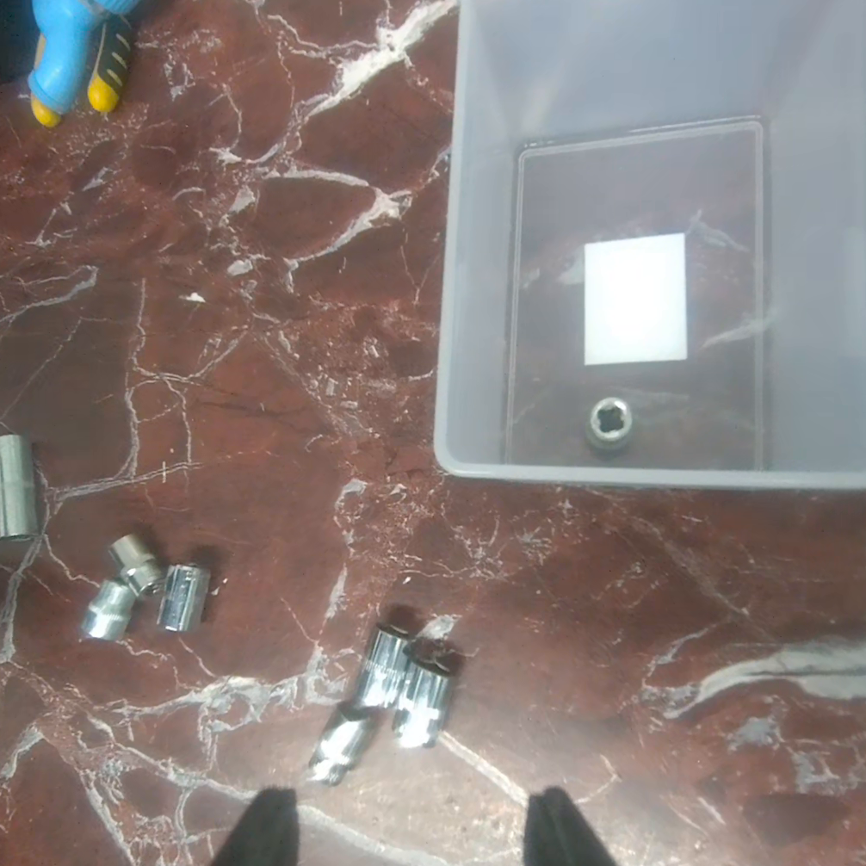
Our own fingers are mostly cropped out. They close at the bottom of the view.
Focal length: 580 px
Should the hand be moved left or right to match up with the white label at 636,324?
right

How far is the short socket at 137,564 from my fingertips, in mm?
202 mm

if the hand moves 100 mm straight ahead, does it still fall short of the white label at 636,324
yes

by how far is the white label at 636,324 above or below the gripper axis in the wrist cam image
(in mm)
up by 42 mm

